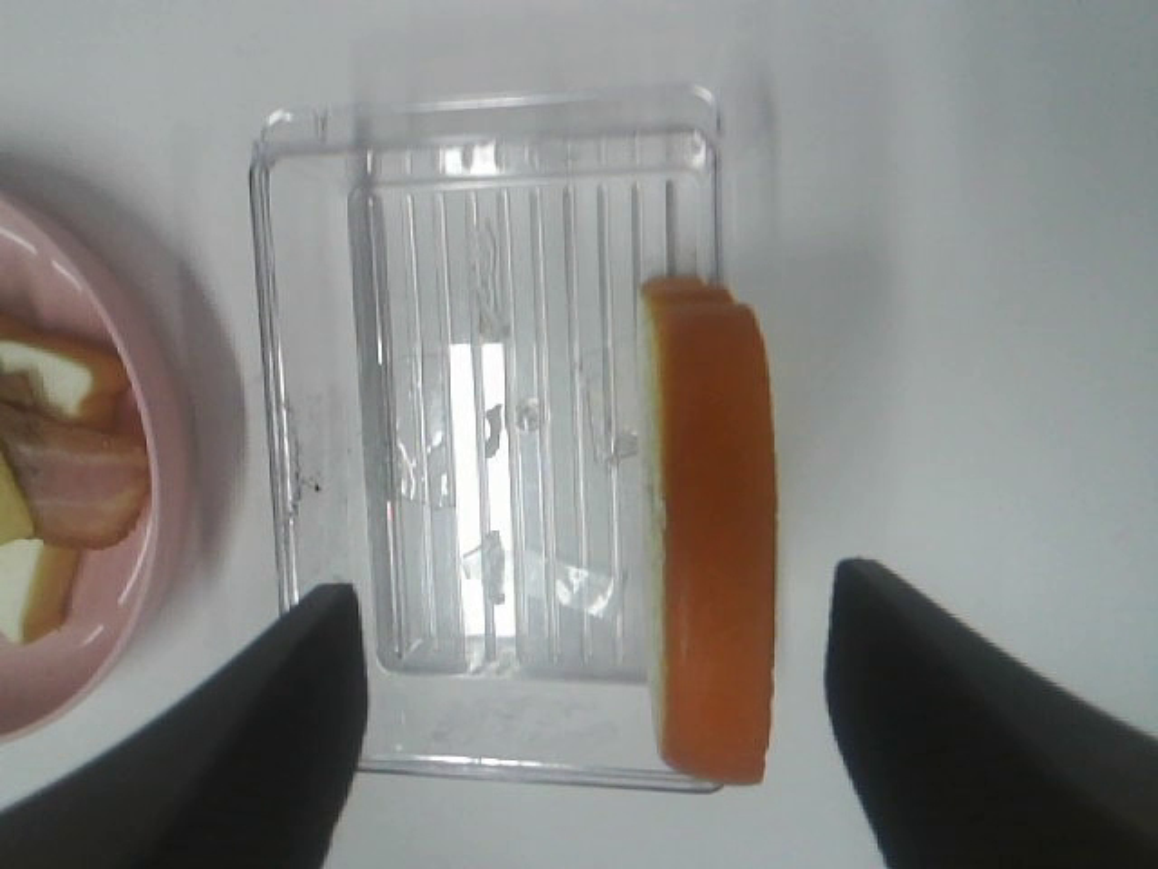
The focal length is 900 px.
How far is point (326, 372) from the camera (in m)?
0.32
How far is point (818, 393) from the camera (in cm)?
28.9
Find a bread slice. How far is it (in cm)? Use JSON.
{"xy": [706, 362], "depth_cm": 15.8}
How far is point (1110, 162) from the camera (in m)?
0.27
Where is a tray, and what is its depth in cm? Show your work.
Location: (456, 252)
Edges: (484, 100), (492, 776)
Size in pixels = √((492 − 484)² + (776 − 100)²) = 676 px
Physical size ≈ 23.2 cm
Distance = focal length × physical size / size in pixels = 900 × 23.2 / 676 = 30.9 cm
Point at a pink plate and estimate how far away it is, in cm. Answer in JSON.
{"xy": [105, 592], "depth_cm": 33.0}
